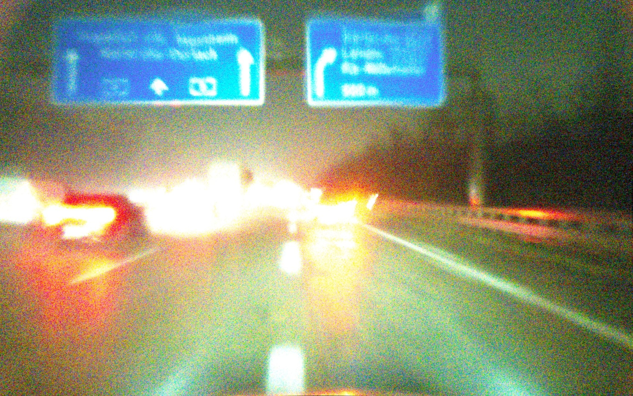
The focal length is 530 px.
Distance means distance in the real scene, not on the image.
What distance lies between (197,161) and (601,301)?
1858cm

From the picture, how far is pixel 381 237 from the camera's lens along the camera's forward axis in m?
24.0

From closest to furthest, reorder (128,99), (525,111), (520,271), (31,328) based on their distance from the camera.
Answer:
(31,328) → (520,271) → (128,99) → (525,111)

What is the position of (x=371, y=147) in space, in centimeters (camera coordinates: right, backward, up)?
(222, -2398, 202)

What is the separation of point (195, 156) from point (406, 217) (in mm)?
9781

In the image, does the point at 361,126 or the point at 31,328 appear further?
the point at 361,126

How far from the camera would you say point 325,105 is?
2359 cm

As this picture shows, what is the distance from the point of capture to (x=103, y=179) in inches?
914

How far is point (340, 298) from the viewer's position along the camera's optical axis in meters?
8.20

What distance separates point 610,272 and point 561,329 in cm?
604

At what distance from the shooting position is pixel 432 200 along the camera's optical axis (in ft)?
78.8

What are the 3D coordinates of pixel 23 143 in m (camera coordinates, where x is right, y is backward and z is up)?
(-12.06, -21.54, 1.96)

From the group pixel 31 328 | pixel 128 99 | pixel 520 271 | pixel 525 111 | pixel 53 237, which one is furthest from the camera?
pixel 525 111

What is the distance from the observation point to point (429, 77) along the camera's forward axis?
23.8 metres

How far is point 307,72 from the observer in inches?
927

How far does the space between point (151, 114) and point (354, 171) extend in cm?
927

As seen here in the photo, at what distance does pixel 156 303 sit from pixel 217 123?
16755 mm

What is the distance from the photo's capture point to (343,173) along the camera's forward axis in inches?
945

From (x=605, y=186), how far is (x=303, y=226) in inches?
481

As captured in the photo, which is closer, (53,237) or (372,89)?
(53,237)

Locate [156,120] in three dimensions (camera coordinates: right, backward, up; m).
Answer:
(-7.30, -23.54, 3.12)

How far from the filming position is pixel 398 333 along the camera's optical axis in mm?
6026

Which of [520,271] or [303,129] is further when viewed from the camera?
[303,129]
